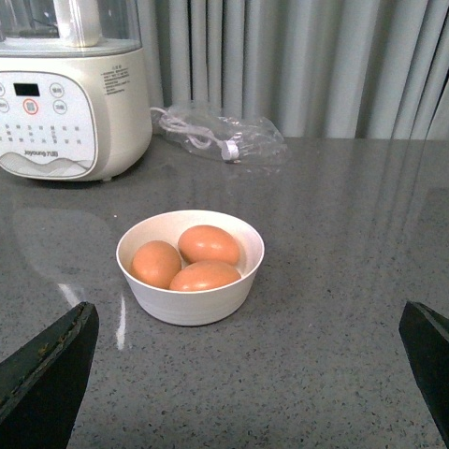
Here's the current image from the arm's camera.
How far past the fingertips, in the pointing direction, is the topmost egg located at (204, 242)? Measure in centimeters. 20.1cm
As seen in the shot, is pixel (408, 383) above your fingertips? no
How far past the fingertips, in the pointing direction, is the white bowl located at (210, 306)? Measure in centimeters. 13.0cm
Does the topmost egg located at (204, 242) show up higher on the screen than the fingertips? yes
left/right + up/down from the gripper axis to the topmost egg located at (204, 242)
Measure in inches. left: 0.6in, down: 4.1in
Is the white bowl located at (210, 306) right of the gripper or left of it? left
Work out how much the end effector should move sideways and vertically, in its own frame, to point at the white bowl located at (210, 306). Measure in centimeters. left: 1.0cm, down: 11.4cm
